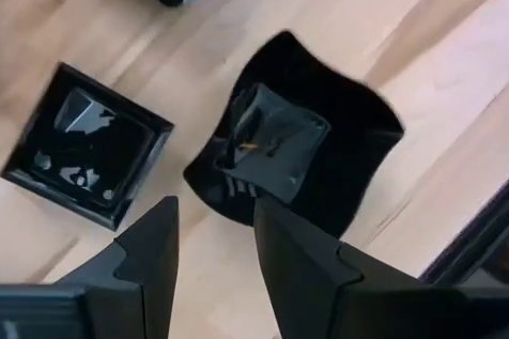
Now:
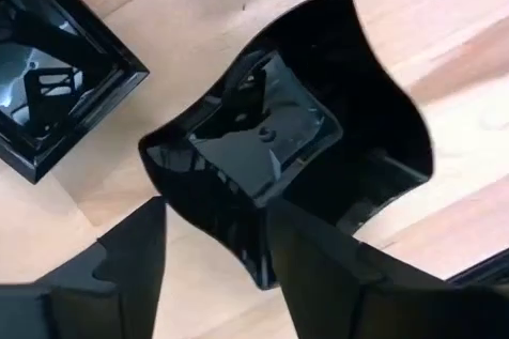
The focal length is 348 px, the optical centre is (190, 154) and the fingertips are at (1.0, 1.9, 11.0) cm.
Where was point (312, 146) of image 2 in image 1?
[312, 143]
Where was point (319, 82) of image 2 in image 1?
[297, 93]
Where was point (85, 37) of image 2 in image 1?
[122, 116]
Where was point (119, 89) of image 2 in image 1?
[156, 144]
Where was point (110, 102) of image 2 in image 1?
[152, 155]
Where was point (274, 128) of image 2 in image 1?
[274, 135]
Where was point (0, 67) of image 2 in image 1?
[69, 155]
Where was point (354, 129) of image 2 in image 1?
[336, 120]
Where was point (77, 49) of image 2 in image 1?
[118, 126]
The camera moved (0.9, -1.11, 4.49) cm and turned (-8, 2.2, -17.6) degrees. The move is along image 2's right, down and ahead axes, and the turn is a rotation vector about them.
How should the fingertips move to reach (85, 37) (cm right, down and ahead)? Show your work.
In image 1: (122, 116)
Lens distortion: small
With the camera's turn undone = (122, 116) rotated by (8, -2.2, 17.6) degrees = (129, 44)
Disparity in x = 129 - 85 = 44 px
Pixels from centre = 129 - 190 = -61 px
Depth = (focal length * move right - pixels from centre * move ahead) / disparity = (348 * 0.9 - (-61) * 4.49) / 44 = (313.2 - (-273.89)) / 44 = 587.09 / 44 = 13.3 cm
Right of the camera = (x - centre x) * depth / focal length = (85 - 190) * 13.3 / 348 = -4.0 cm
Down from the camera = (y - centre y) * depth / focal length = (37 - 154) * 13.3 / 348 = -4.5 cm
From the fingertips = (right, down, depth) - fingertips = (-4.0, -4.5, 13.3) - (1.0, 1.9, 11.0) = (-5.0, -6.4, 2.3) cm
Would the fingertips close on that exact spot? no
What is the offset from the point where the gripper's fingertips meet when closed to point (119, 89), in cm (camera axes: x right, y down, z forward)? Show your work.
In image 1: (156, 144)
Lens distortion: small
With the camera's turn undone = (156, 144) rotated by (8, -2.2, 17.6) degrees = (154, 83)
Disparity in x = 154 - 119 = 35 px
Pixels from centre = 154 - 190 = -36 px
Depth = (focal length * move right - pixels from centre * move ahead) / disparity = (348 * 0.9 - (-36) * 4.49) / 35 = (313.2 - (-161.64)) / 35 = 474.84 / 35 = 13.6 cm
Right of the camera = (x - centre x) * depth / focal length = (119 - 190) * 13.6 / 348 = -2.8 cm
Down from the camera = (y - centre y) * depth / focal length = (89 - 154) * 13.6 / 348 = -2.5 cm
From the fingertips = (right, down, depth) - fingertips = (-2.8, -2.5, 13.6) - (1.0, 1.9, 11.0) = (-3.8, -4.4, 2.6) cm
Would the fingertips close on that exact spot? no
